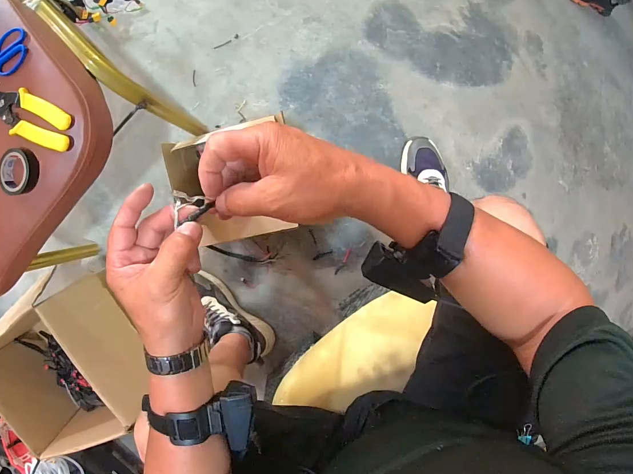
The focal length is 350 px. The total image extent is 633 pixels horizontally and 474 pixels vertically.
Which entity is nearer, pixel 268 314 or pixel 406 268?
pixel 406 268

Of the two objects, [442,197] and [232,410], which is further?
[232,410]

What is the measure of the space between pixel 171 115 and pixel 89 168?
219 mm

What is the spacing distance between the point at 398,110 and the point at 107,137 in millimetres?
608

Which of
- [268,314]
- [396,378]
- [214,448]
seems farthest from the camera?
[268,314]

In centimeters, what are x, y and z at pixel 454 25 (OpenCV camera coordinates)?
(37.1, -50.4, 69.9)

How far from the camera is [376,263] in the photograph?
301 mm

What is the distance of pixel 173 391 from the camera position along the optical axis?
27.2 centimetres

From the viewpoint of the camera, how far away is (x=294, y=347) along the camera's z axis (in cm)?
82.5

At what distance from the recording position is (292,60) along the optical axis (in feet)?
2.31

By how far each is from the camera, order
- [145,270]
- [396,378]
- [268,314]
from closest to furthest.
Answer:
[145,270] < [396,378] < [268,314]

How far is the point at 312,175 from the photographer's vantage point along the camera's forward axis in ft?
0.79

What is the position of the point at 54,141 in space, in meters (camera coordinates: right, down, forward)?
(-0.261, -0.103, 0.275)

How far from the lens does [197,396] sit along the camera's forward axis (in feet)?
0.93

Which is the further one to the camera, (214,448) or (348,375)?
(348,375)

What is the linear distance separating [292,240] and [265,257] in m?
0.07

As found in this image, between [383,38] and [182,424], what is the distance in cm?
80.6

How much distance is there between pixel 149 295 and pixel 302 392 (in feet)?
1.20

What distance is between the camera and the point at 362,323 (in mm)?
550

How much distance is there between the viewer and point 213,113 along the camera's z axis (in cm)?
72.2

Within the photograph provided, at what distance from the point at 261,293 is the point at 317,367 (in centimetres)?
30.1

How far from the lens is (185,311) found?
10.41 inches

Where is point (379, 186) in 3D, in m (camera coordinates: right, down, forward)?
(0.046, -0.036, 0.247)
